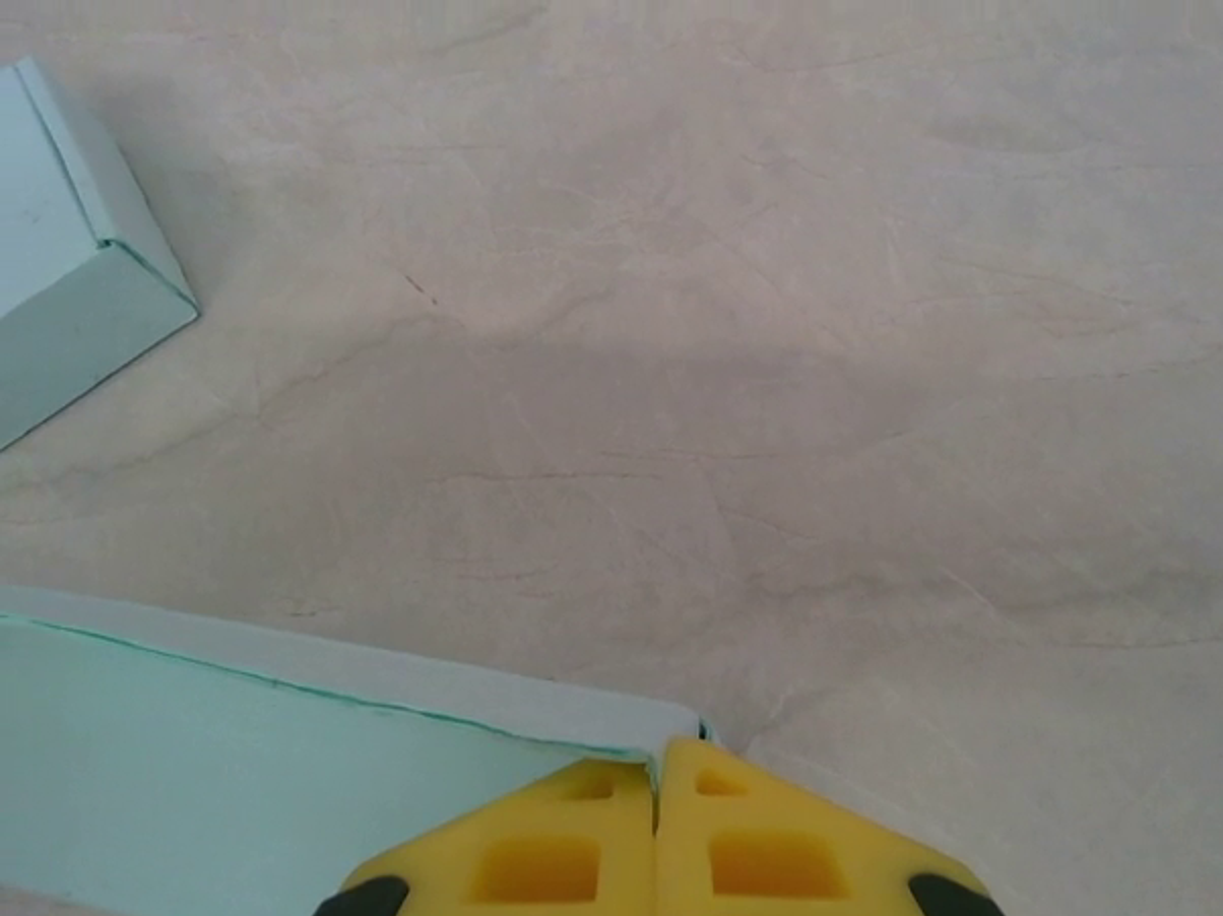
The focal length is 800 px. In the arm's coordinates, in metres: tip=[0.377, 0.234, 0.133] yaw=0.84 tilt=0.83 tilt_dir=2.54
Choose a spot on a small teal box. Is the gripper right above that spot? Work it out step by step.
Small teal box: at (92, 283)
Where the gripper would land: (721, 793)
Gap right in the image ≈ -0.189 m
Gap up in the image ≈ 0.152 m
Image right, in the arm's axes = (cos(yaw), sin(yaw)) = (cos(0.84), sin(0.84)) = (0.667, 0.745)
Image up, in the arm's axes = (-sin(yaw), cos(yaw)) = (-0.745, 0.667)
Move = gap right × image right + gap up × image up = -0.189 × (0.667, 0.745) + 0.152 × (-0.745, 0.667) = (-0.239, -0.039) m
Target = tip + move = (0.377, 0.234) + (-0.239, -0.039) = (0.138, 0.195) m
Length of the move = √((-0.239)² + (-0.039)²) = 0.242 m
Lined up (within 0.02 m)? 0.242 ≥ 0.02, so no
